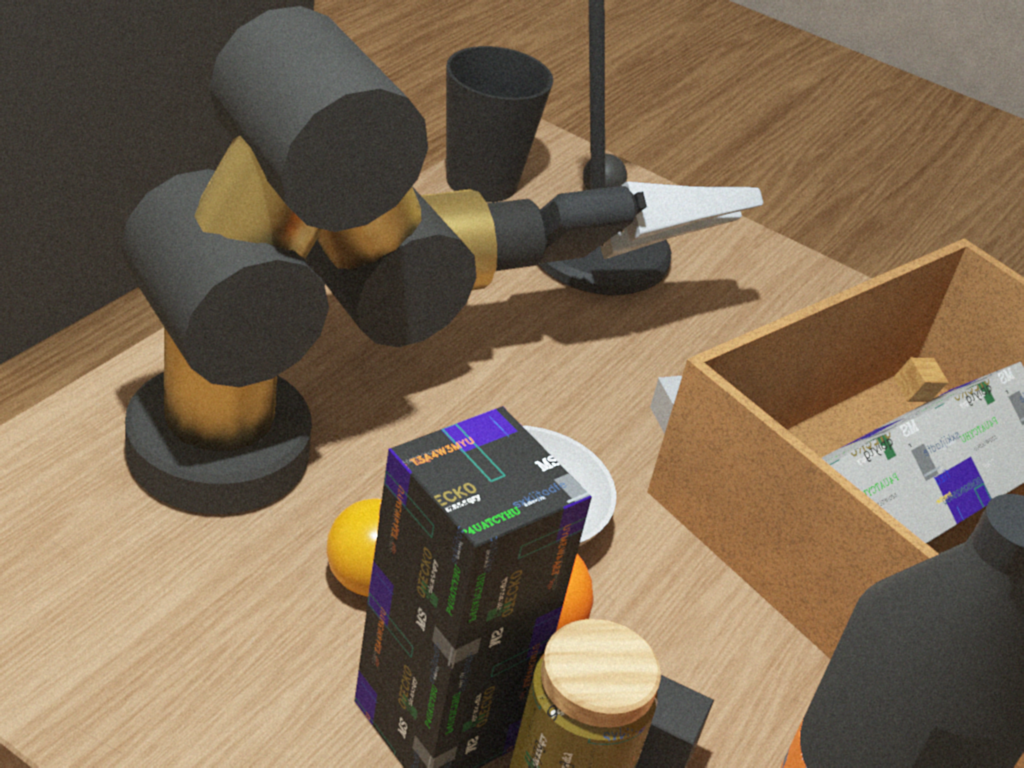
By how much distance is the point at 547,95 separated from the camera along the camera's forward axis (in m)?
1.189

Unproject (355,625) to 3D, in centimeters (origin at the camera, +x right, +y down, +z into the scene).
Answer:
(-9.4, 14.5, 86.2)

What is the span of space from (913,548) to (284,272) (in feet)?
1.286

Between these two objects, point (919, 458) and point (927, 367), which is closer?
point (919, 458)

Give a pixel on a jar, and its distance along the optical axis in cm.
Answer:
(589, 699), 69.1 cm

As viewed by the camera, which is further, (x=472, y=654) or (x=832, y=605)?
(x=832, y=605)

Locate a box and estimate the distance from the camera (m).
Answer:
(465, 589), 0.671 m

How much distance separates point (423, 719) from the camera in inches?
29.56

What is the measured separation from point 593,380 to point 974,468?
28.2cm

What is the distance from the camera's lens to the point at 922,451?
93.3 cm

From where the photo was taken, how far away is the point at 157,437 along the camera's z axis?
908 mm

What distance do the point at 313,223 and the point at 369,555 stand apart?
0.648ft

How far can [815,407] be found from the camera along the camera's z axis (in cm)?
107.1

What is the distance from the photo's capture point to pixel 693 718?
78.7cm

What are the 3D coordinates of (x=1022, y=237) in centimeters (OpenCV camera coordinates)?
(105.6, -30.3, 296.0)

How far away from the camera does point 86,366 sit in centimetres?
221.7

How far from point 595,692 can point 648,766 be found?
0.420 feet

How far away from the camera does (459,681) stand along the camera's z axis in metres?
0.721

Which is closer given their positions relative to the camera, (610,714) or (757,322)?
(610,714)
